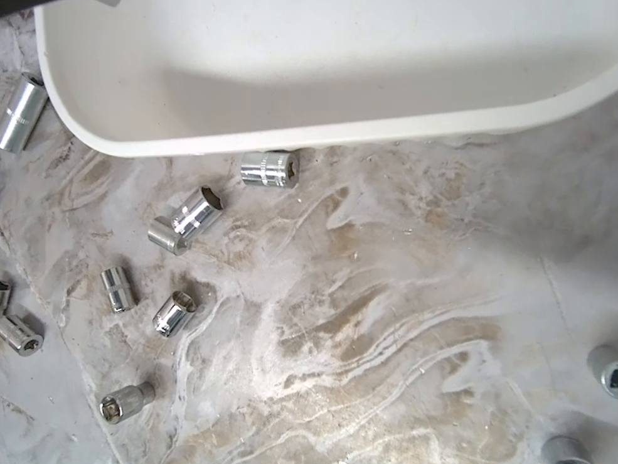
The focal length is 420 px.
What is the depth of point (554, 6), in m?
0.170
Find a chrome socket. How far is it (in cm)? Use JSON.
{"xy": [178, 308], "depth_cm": 23.5}
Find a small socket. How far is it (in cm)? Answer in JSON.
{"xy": [15, 331], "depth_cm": 28.7}
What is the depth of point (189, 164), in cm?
24.1
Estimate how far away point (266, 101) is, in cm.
21.7
